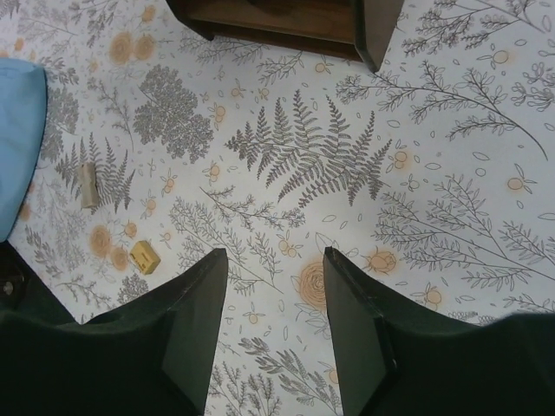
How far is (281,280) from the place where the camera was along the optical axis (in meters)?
0.31

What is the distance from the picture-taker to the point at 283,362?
30.8cm

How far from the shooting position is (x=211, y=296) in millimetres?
115

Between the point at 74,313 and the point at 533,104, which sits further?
the point at 74,313

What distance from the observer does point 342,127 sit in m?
0.29

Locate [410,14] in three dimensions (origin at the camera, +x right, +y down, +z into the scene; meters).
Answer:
(0.104, -0.154, 0.264)

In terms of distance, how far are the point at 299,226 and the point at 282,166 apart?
57 millimetres

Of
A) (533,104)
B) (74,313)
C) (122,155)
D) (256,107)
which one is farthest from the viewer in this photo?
(74,313)

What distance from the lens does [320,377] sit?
29.2 centimetres

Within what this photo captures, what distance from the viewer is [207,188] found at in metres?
0.35

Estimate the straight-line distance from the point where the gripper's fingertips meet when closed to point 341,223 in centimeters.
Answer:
14.7

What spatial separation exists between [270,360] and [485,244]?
20.6cm

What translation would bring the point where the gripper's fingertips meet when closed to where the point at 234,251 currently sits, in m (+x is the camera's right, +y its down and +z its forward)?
(-0.041, 0.020, 0.184)

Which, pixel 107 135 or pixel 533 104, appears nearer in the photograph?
pixel 533 104

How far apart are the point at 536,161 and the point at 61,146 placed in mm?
530

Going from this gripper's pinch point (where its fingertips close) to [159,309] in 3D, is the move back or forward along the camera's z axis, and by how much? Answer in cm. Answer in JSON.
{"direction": "back", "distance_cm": 6.9}

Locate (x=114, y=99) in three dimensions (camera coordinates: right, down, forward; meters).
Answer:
(-0.200, -0.138, 0.414)

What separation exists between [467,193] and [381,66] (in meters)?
0.12

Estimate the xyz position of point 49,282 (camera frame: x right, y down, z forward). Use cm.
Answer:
(-31.7, 9.9, 46.8)

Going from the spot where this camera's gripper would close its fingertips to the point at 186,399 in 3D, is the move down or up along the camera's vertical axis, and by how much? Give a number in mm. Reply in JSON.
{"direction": "down", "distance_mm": 28}

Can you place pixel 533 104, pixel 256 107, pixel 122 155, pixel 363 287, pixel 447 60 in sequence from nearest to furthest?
1. pixel 363 287
2. pixel 533 104
3. pixel 447 60
4. pixel 256 107
5. pixel 122 155

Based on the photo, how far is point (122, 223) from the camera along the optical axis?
1.327 feet

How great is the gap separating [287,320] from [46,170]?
1.339 feet

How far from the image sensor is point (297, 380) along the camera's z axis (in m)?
0.30

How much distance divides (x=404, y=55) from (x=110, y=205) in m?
0.36

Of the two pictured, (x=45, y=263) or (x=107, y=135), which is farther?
(x=45, y=263)

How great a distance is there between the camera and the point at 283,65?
0.31 metres
